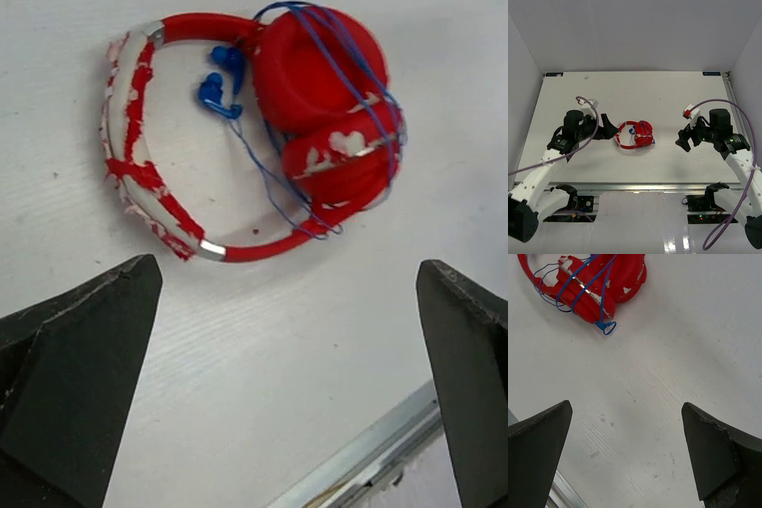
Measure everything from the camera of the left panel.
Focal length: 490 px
Question: Sideways adjustment for the headband at x=133, y=148? Reply in plain English.
Answer: The TCP must translate sideways to align with the headband at x=133, y=148, by 0.089 m to the left.

Question: Is the stacked earcups at x=314, y=77 to your left, gripper-wise? Answer yes or no.
Answer: no

